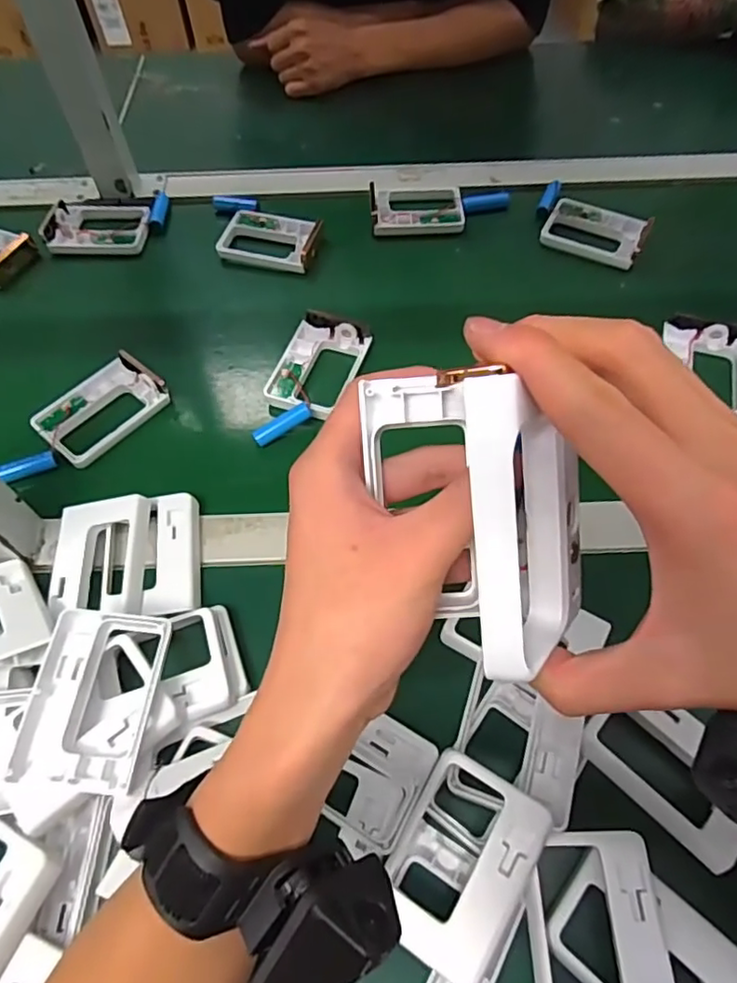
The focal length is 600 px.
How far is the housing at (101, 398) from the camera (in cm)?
49.5
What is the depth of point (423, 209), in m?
0.624
